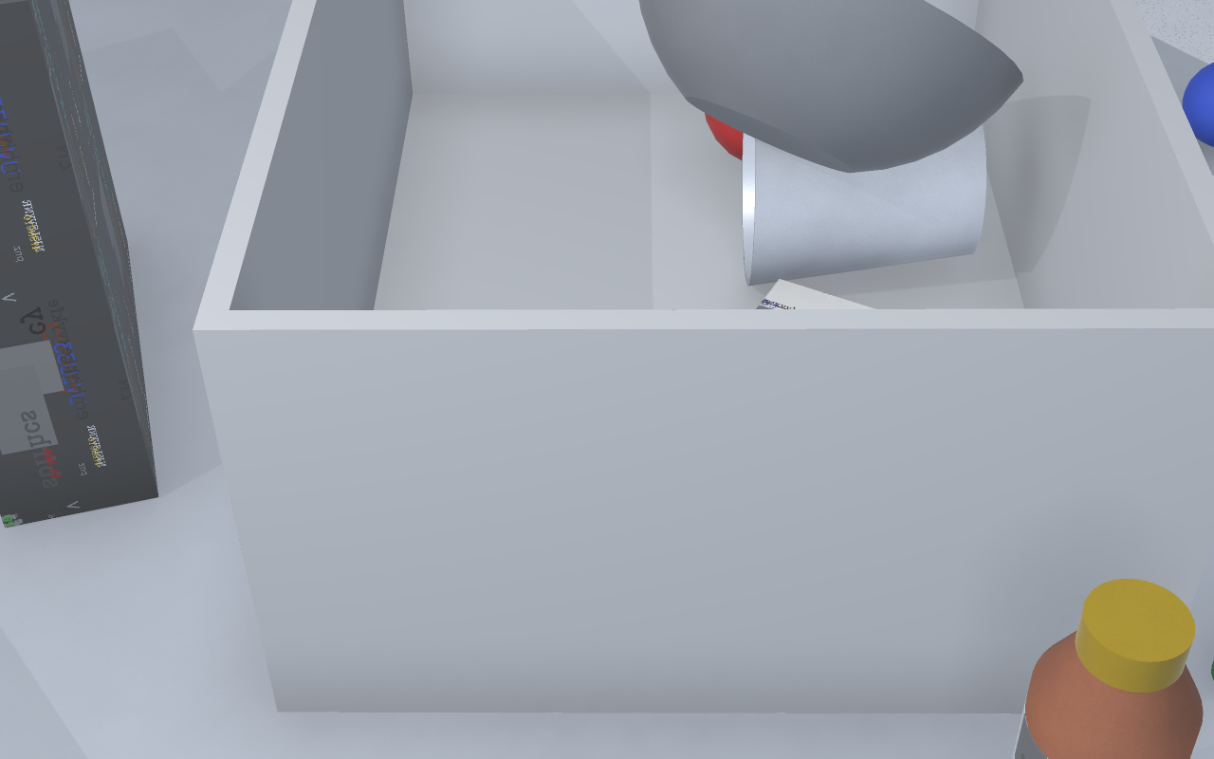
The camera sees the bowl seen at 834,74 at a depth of five hundred eighty-four millimetres.
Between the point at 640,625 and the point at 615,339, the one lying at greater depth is the point at 640,625.
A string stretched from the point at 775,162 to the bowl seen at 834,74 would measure one hundred thirteen millimetres.
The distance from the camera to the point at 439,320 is four hundred seventy-eight millimetres.
